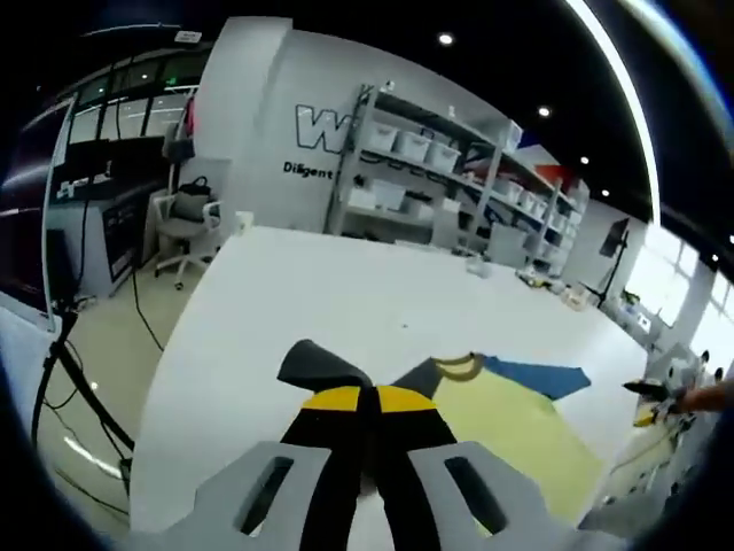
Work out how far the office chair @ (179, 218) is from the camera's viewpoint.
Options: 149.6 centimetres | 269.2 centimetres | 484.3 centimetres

149.6 centimetres

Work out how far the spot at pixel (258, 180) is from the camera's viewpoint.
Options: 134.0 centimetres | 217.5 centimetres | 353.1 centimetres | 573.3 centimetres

217.5 centimetres

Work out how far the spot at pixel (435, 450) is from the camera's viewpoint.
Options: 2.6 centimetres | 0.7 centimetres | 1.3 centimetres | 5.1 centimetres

5.1 centimetres

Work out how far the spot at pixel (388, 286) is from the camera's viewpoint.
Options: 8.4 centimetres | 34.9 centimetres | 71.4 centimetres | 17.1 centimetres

71.4 centimetres

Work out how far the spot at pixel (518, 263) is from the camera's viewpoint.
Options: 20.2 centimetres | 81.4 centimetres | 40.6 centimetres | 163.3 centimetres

163.3 centimetres

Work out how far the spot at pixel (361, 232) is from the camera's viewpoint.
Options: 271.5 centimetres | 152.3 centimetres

271.5 centimetres

